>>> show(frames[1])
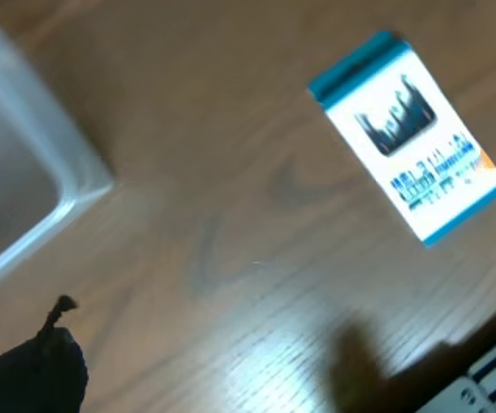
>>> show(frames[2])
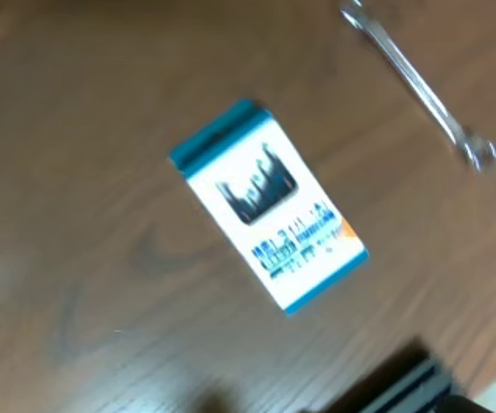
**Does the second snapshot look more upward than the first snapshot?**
Yes.

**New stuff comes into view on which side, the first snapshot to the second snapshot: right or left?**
Right.

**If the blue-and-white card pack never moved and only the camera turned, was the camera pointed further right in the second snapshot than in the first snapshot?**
Yes.

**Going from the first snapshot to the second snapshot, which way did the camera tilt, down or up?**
Up.

